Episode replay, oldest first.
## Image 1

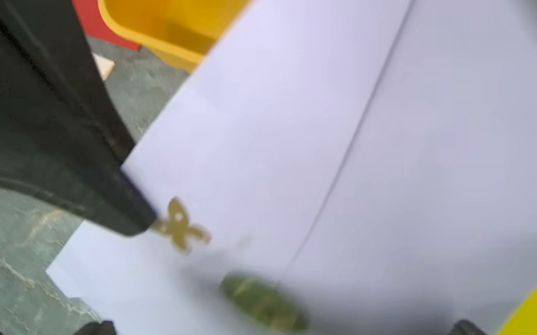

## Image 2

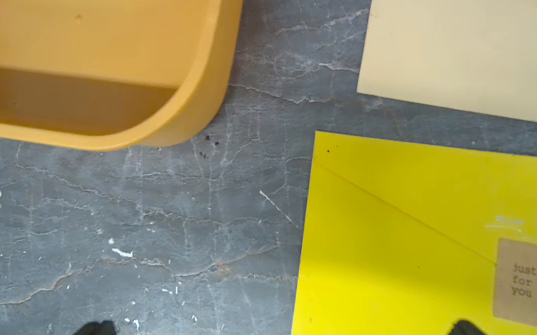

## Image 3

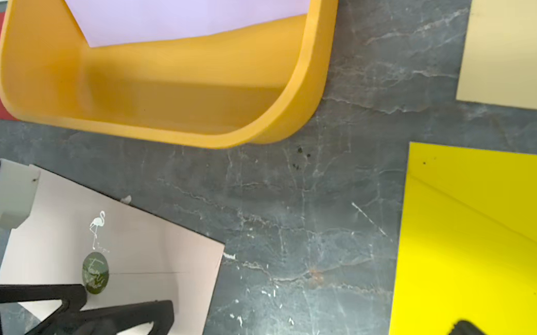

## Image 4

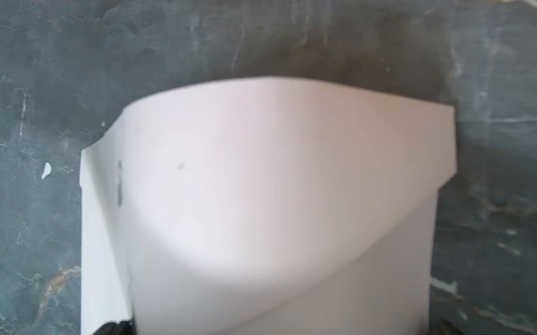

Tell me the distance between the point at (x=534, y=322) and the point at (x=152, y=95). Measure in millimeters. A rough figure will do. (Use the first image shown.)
Around 300mm, point to point.

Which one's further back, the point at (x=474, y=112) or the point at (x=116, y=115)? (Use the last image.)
The point at (x=116, y=115) is more distant.

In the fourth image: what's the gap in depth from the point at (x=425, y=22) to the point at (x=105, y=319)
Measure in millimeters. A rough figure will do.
The point at (x=105, y=319) sits 71mm further back.

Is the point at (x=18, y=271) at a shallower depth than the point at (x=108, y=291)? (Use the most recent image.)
no

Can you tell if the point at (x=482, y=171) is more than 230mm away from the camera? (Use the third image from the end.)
no

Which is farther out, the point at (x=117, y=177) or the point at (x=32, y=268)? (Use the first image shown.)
The point at (x=32, y=268), I'd say.

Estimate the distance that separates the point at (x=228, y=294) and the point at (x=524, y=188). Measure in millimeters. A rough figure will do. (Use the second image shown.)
It's about 167mm.

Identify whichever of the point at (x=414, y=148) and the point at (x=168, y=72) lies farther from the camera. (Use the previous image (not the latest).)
The point at (x=168, y=72), it's more distant.

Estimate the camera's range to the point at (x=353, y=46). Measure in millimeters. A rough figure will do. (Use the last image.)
110mm from the camera.

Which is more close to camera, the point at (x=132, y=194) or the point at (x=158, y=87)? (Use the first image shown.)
The point at (x=132, y=194), it seems.

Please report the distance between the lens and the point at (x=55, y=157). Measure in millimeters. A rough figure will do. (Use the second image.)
About 228mm from the camera.

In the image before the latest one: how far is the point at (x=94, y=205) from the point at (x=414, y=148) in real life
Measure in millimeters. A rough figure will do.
That's roughly 249mm.

